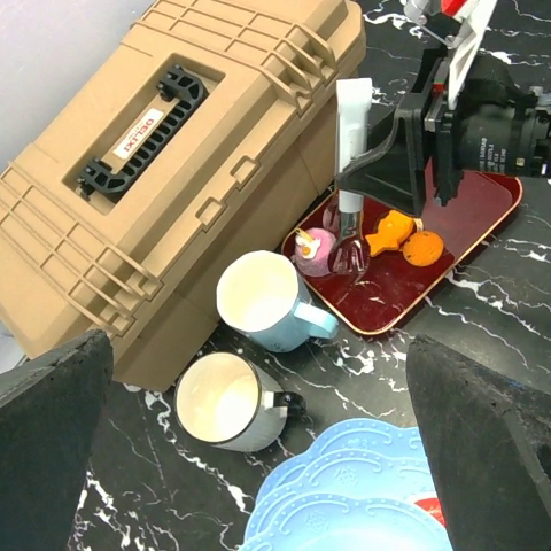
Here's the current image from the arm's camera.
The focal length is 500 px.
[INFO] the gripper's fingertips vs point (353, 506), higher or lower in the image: Higher.
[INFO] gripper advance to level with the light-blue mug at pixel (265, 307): 0.196 meters.
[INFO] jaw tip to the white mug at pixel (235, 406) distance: 0.322 meters.
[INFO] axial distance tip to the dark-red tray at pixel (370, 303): 0.245 meters.
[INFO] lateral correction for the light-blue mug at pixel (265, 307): 0.003 meters to the right.
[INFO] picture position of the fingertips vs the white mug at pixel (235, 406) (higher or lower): Higher.
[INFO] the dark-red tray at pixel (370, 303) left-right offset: 0.117 meters to the right.
